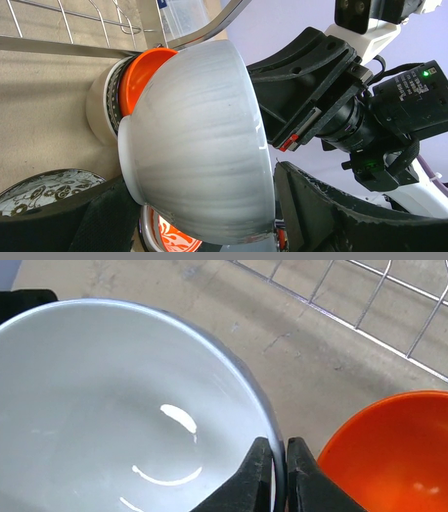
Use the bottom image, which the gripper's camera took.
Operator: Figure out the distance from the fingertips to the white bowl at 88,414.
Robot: 80 millimeters
